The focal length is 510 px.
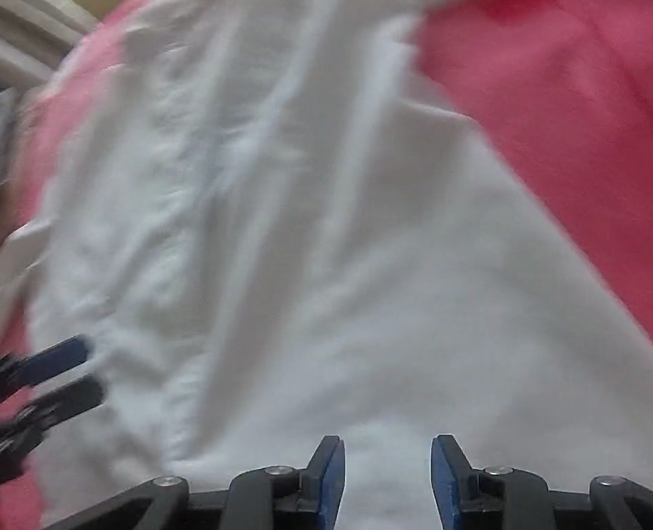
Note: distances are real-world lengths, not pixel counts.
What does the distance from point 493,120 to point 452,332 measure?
0.413ft

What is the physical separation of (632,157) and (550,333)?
10.1 centimetres

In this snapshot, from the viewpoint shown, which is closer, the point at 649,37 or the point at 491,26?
the point at 649,37

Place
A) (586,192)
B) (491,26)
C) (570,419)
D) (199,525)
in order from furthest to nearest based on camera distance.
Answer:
(491,26), (586,192), (570,419), (199,525)

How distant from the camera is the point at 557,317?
20.2cm

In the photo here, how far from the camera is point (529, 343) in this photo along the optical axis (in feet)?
0.679

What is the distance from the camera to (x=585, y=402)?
0.179m

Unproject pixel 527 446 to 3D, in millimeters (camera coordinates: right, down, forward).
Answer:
(81, 73, 187)

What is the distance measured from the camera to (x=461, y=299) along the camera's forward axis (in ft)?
0.781

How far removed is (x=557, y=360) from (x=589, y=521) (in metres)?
0.130

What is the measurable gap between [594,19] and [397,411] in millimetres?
265

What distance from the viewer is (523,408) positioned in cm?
19.6

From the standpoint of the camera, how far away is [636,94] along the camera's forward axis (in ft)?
0.747

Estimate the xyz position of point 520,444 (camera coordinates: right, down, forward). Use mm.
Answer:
(78, 72, 189)

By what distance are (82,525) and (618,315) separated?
19.7 cm

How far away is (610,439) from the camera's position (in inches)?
6.54

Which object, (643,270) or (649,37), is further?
(649,37)

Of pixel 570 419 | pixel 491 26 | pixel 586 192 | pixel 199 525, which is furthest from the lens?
pixel 491 26

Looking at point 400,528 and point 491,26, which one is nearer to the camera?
point 400,528

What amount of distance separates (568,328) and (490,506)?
13.0 cm

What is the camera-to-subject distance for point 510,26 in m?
0.301

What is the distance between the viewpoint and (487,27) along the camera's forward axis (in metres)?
0.312

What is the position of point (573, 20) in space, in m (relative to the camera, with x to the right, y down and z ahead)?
(0.150, -0.162, 0.275)
